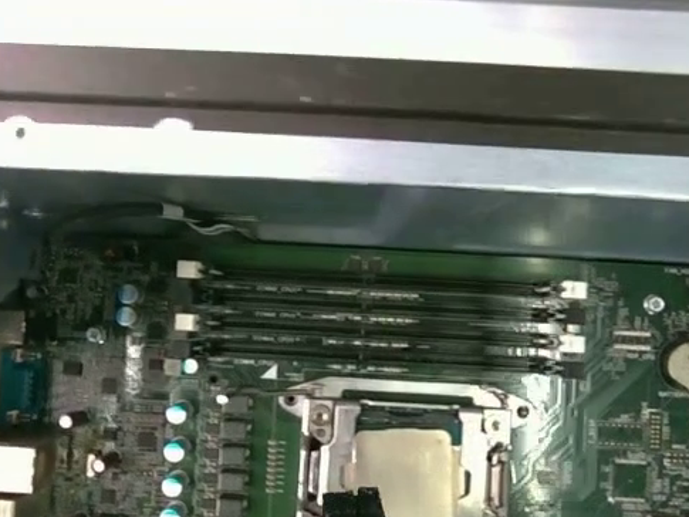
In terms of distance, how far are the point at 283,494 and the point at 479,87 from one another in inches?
7.38

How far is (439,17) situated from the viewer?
10.55 inches

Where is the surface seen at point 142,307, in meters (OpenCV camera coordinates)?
(-0.083, 0.020, 0.227)

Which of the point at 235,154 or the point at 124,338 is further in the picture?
the point at 124,338

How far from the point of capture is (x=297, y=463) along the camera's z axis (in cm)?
22.3

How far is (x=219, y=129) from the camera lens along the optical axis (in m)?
0.08

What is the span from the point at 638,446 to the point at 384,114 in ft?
0.68

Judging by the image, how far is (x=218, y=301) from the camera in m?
0.23

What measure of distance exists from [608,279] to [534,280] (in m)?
0.03

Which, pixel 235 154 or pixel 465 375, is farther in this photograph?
pixel 465 375

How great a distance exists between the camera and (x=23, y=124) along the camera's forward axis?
0.271 ft

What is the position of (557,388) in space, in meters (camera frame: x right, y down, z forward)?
(0.087, 0.053, 0.229)

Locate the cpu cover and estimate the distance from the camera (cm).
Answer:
(489,465), 22.0 cm

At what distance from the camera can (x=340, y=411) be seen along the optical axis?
0.22m

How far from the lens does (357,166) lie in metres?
0.08

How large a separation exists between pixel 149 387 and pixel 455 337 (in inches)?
4.95

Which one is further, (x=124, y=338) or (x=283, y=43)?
(x=283, y=43)

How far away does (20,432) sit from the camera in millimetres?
205
